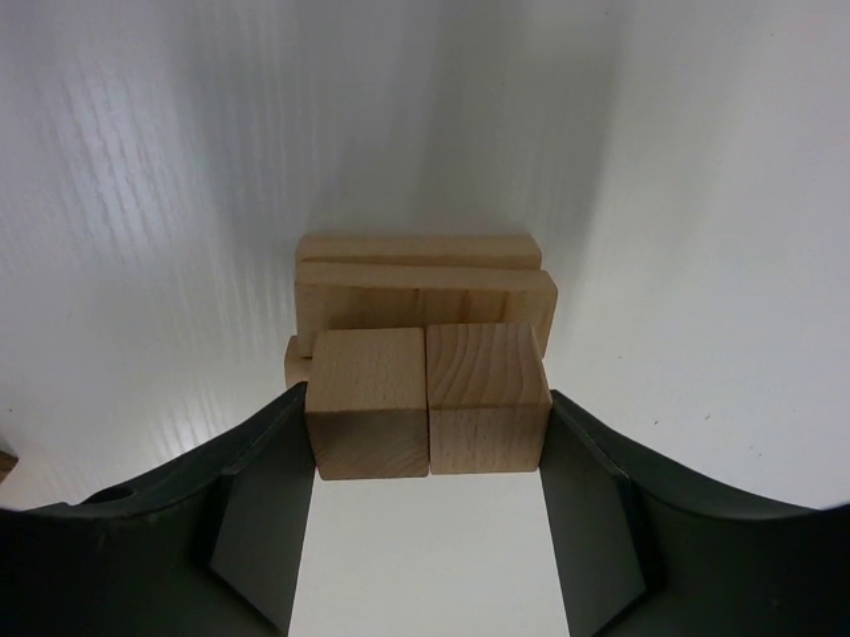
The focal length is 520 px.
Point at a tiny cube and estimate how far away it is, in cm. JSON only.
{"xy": [367, 408], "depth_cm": 12.6}
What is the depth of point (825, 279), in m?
0.188
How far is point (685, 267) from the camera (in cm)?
18.1
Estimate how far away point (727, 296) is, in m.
0.189
